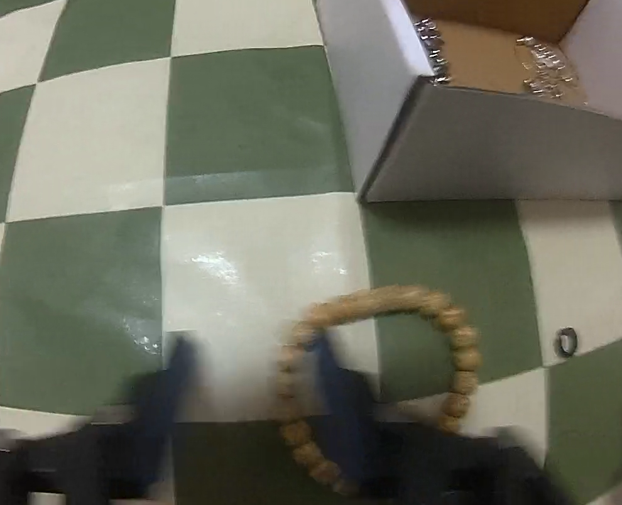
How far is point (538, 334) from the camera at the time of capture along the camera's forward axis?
0.468ft

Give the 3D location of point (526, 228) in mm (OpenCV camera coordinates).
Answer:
(98, -10, 155)

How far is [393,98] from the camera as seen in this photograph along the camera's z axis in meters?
0.095

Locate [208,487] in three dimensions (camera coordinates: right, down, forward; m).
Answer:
(-0.032, 0.083, 0.113)

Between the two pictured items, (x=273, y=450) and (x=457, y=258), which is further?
(x=457, y=258)

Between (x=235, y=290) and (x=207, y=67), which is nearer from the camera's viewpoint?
(x=235, y=290)

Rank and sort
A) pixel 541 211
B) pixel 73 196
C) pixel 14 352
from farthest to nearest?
pixel 541 211 → pixel 73 196 → pixel 14 352

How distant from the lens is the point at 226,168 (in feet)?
0.479

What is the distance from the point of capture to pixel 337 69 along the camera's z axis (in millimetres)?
153

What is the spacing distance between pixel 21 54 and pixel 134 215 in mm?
140

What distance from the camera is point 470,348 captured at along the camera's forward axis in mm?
134

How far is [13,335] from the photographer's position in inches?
4.58

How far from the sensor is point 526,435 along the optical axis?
131 mm

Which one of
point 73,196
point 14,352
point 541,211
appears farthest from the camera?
point 541,211

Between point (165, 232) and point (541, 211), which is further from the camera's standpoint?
point (541, 211)

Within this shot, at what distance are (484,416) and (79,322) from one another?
0.160m

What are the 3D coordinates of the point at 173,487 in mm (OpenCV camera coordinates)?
(-45, 84, 111)

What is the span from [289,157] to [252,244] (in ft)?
0.127

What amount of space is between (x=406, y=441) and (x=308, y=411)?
51mm

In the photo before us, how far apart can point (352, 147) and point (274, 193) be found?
3.6 cm

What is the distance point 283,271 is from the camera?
13.7cm

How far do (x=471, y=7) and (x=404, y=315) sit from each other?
0.179 metres

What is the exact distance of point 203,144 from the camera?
0.148 metres
